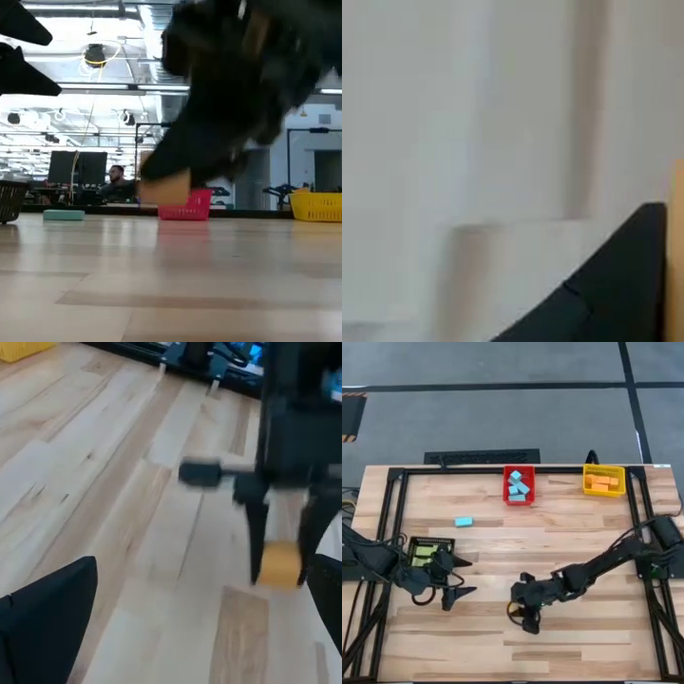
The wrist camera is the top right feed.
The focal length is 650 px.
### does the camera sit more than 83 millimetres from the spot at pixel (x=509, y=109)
yes

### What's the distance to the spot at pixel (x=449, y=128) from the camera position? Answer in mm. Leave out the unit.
207

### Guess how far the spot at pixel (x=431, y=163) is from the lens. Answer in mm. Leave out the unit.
206

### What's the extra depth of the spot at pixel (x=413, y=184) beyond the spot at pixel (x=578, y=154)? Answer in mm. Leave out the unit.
28

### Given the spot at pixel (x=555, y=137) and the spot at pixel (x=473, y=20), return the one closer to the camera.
spot at pixel (x=555, y=137)

